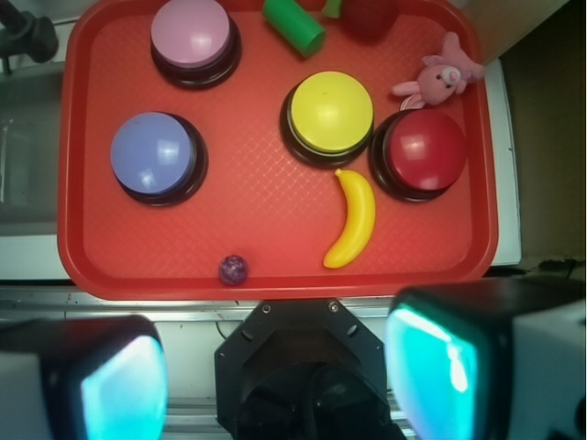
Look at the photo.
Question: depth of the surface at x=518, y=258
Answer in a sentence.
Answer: The camera is 28.5 centimeters from the surface at x=518, y=258.

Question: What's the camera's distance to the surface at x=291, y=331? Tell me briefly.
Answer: Somewhere near 25.6 centimeters.

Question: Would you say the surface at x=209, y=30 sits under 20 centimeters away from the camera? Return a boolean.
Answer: false

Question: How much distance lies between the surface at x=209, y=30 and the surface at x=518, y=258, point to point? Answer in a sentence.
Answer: I get 36.3 centimeters.

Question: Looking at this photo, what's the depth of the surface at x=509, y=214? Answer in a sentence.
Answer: The camera is 28.6 centimeters from the surface at x=509, y=214.

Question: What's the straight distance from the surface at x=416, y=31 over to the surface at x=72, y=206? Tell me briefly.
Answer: Around 37.7 centimeters, point to point.

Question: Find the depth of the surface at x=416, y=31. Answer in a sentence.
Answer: It's 29.4 centimeters away.

